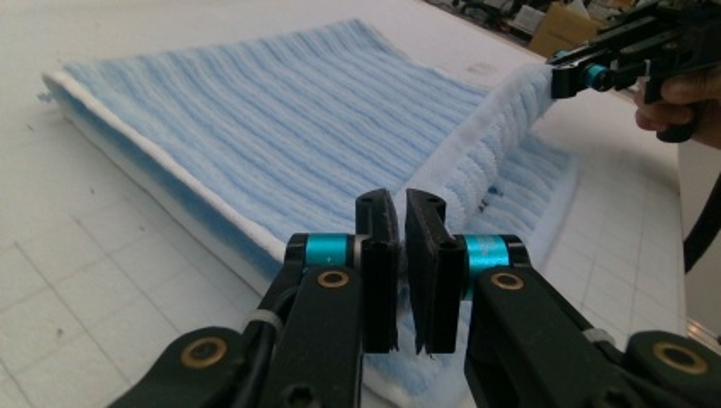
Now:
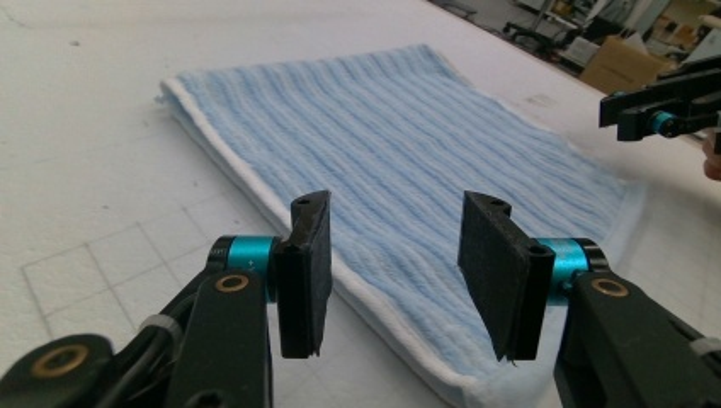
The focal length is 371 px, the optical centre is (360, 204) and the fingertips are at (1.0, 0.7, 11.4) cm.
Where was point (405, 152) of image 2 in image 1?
[335, 133]
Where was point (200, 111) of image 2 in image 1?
[94, 97]
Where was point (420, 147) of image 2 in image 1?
[352, 127]
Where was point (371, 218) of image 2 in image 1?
[297, 200]
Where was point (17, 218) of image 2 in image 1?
out of view
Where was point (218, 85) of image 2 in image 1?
[116, 74]
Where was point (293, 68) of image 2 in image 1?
[208, 53]
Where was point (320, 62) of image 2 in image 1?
[240, 45]
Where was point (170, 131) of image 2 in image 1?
[62, 135]
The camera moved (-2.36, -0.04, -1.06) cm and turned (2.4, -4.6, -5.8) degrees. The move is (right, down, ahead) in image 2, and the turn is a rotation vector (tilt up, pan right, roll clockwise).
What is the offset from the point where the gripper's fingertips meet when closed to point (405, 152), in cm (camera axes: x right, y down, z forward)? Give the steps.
In image 1: (335, 133)
Lens distortion: small
Without the rotation = (335, 133) rotated by (-2.4, 4.6, 5.8) degrees = (371, 148)
Disparity in x = 371 - 405 = -34 px
Pixels from centre = 371 - 360 = 11 px
Depth = (focal length * move right - pixels from centre * move ahead) / disparity = (371 * (-2.36) - 11 * (-1.06)) / (-34) = (-875.56 - (-11.66)) / (-34) = -863.9 / (-34) = 25.4 cm
Right of the camera = (x - centre x) * depth / focal length = (405 - 360) * 25.4 / 371 = 3.1 cm
Down from the camera = (y - centre y) * depth / focal length = (152 - 204) * 25.4 / 371 = -3.6 cm
From the fingertips = (right, down, depth) - fingertips = (3.1, -3.6, 25.4) - (1.0, 0.7, 11.4) = (2.1, -4.3, 14.0) cm
Would closing now pinch that exact spot? no
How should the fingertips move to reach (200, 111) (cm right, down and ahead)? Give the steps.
In image 1: (94, 97)
Lens distortion: small
Without the rotation = (94, 97) rotated by (-2.4, 4.6, 5.8) degrees = (150, 95)
Disparity in x = 150 - 200 = -50 px
Pixels from centre = 150 - 360 = -210 px
Depth = (focal length * move right - pixels from centre * move ahead) / disparity = (371 * (-2.36) - (-210) * (-1.06)) / (-50) = (-875.56 - 222.6) / (-50) = -1098.16 / (-50) = 22.0 cm
Right of the camera = (x - centre x) * depth / focal length = (200 - 360) * 22.0 / 371 = -9.5 cm
Down from the camera = (y - centre y) * depth / focal length = (111 - 204) * 22.0 / 371 = -5.5 cm
From the fingertips = (right, down, depth) - fingertips = (-9.5, -5.5, 22.0) - (1.0, 0.7, 11.4) = (-10.5, -6.2, 10.6) cm
Would closing now pinch that exact spot? no
